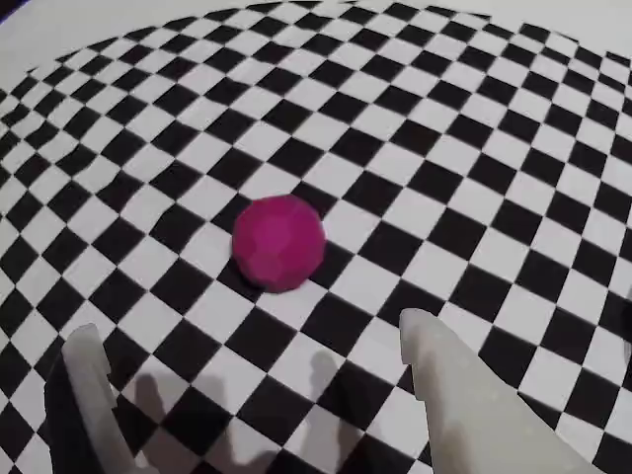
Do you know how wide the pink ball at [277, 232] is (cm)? ~3.4 cm
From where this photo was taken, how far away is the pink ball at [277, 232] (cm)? ~18.1 cm
